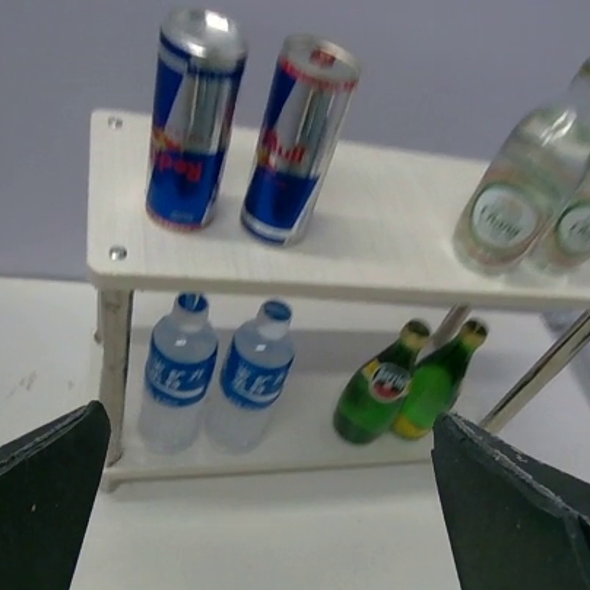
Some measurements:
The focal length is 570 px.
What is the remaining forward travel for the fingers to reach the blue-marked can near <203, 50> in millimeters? 251 mm
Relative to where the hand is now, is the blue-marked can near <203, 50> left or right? left
